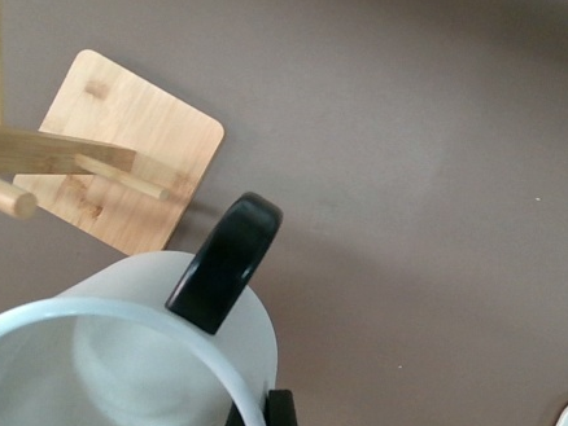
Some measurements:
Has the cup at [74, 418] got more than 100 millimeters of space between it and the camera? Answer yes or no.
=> Yes.
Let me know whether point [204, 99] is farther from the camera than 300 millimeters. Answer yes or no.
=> Yes.
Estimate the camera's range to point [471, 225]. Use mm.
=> 505 millimeters.
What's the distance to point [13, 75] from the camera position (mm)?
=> 508 millimeters.
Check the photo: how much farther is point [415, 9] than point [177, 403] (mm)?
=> 287 millimeters.
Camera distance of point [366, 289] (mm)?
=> 512 millimeters.
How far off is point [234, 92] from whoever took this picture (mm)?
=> 503 millimeters.
